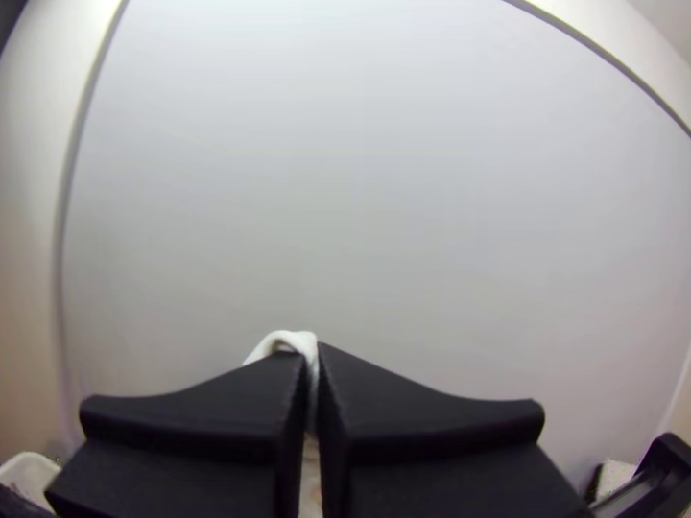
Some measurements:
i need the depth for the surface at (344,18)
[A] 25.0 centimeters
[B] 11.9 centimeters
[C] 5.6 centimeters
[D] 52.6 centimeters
[D] 52.6 centimeters
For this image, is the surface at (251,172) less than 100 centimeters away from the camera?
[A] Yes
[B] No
[A] Yes
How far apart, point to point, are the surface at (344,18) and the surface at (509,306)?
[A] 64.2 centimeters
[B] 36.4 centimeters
[A] 64.2 centimeters
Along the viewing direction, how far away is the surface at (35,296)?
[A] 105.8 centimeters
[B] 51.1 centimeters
[B] 51.1 centimeters
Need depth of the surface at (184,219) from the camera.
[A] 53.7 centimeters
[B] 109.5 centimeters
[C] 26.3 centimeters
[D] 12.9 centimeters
[A] 53.7 centimeters
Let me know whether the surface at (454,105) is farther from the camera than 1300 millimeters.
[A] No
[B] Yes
[A] No
